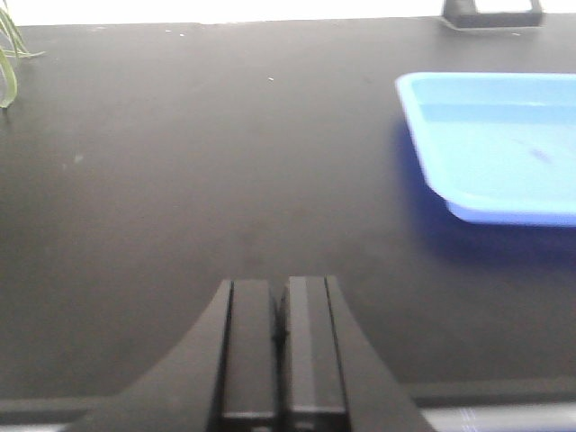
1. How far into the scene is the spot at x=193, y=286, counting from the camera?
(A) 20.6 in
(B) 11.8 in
(B)
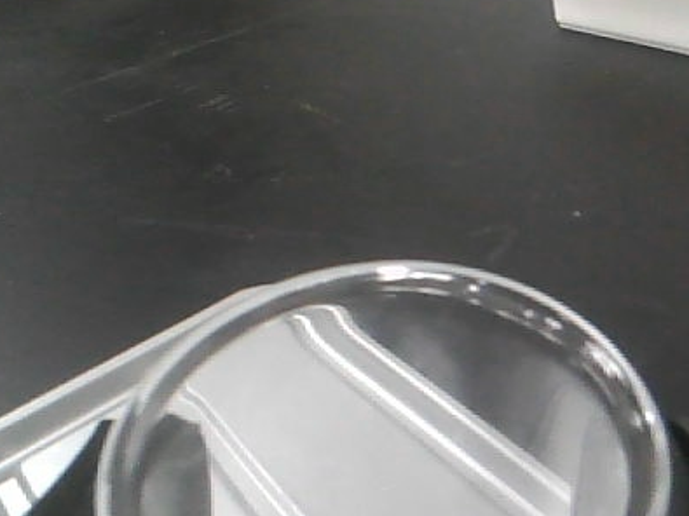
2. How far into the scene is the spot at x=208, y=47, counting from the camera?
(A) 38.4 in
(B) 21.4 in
(B)
